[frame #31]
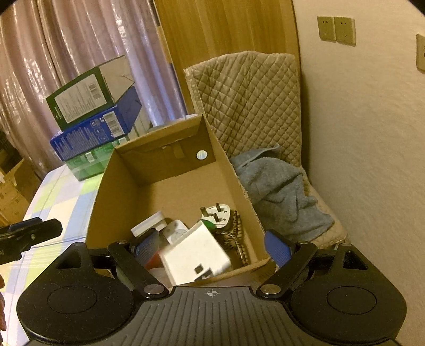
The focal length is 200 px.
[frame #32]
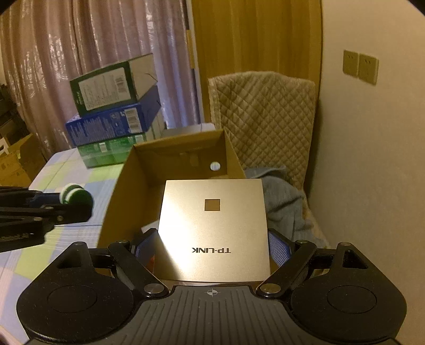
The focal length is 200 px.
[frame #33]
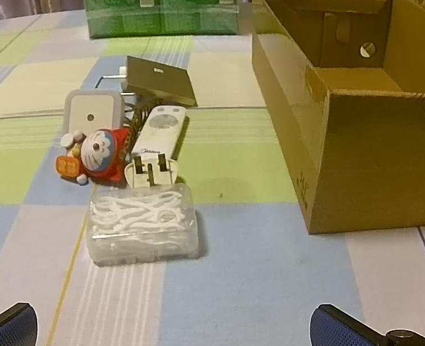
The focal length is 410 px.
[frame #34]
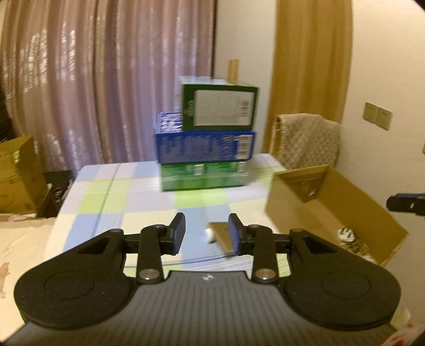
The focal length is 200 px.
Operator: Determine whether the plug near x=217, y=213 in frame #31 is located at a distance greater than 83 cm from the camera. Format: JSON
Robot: {"value": false}
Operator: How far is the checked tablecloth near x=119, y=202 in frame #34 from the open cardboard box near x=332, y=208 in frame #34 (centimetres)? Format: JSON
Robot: {"value_cm": 63.9}
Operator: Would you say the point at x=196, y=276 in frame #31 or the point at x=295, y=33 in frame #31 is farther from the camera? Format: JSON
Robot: {"value": "point at x=295, y=33 in frame #31"}
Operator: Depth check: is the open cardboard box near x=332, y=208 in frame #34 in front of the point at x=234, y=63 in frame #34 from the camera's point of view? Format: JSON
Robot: {"value": true}
